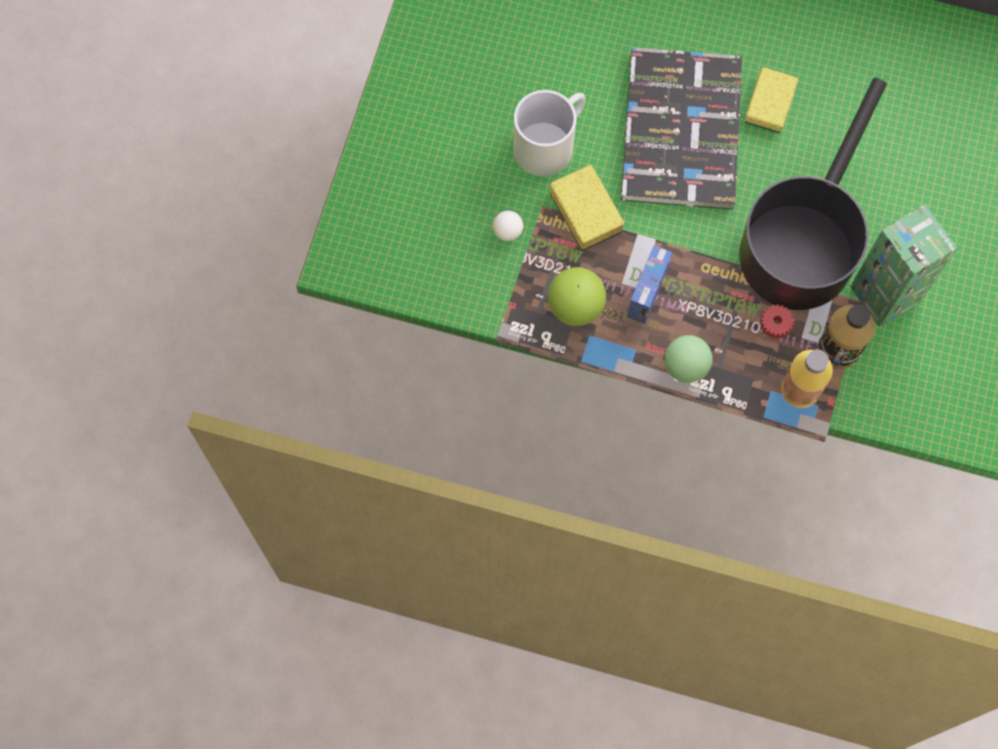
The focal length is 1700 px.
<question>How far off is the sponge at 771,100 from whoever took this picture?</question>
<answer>The photo places the sponge at 771,100 at a depth of 2.51m.</answer>
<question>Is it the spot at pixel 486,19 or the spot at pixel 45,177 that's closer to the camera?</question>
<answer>Checking the spot at pixel 486,19 against the spot at pixel 45,177, the one with less depth is the spot at pixel 486,19.</answer>
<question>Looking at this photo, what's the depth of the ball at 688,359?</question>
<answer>The z-distance from the camera to the ball at 688,359 is 2.34m.</answer>
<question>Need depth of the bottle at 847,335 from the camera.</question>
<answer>In camera coordinates, the bottle at 847,335 has a depth of 2.31m.</answer>
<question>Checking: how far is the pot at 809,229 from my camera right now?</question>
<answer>The camera is separated from the pot at 809,229 by 2.47m.</answer>
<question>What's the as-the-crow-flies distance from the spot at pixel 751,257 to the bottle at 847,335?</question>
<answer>The spot at pixel 751,257 and the bottle at 847,335 are 0.18m apart.</answer>
